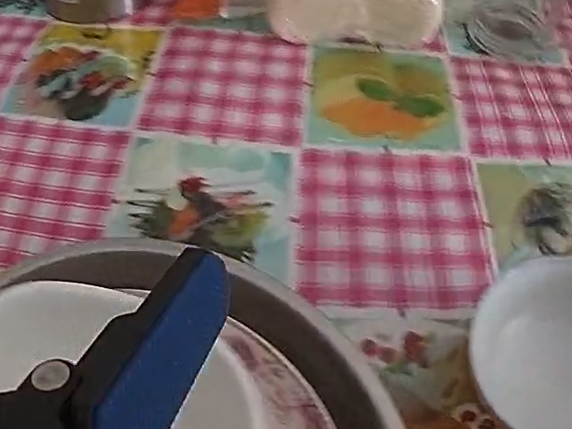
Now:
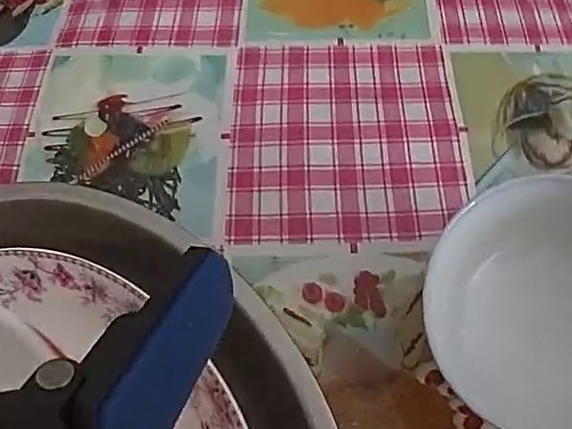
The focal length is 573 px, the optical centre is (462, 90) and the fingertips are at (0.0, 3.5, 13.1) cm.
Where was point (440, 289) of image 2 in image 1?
[480, 334]
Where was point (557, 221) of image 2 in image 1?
[570, 292]
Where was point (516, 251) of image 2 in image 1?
[539, 313]
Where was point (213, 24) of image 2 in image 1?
[278, 126]
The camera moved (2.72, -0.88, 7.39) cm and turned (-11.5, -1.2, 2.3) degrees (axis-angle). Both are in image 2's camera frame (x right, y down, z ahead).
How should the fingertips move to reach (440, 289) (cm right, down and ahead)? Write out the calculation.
Same point in image 1: (480, 334)
Lens distortion: too large to triangulate
Depth by eye ≈ 20.9 cm
Right of the camera ≈ -0.8 cm
Down from the camera ≈ 7.6 cm
From the fingertips = (right, down, depth) - fingertips = (-0.8, 7.6, 20.9) - (0.0, 3.5, 13.1) = (-0.8, 4.1, 7.8) cm
Between the fingers? no
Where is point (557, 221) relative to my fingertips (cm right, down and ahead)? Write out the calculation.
Same point in image 1: (570, 292)
Lens distortion: too large to triangulate
Depth by eye ≈ 24.6 cm
Right of the camera ≈ 4.2 cm
Down from the camera ≈ 5.8 cm
From the fingertips = (right, down, depth) - fingertips = (4.2, 5.8, 24.6) - (0.0, 3.5, 13.1) = (4.2, 2.3, 11.5) cm
Between the fingers? no
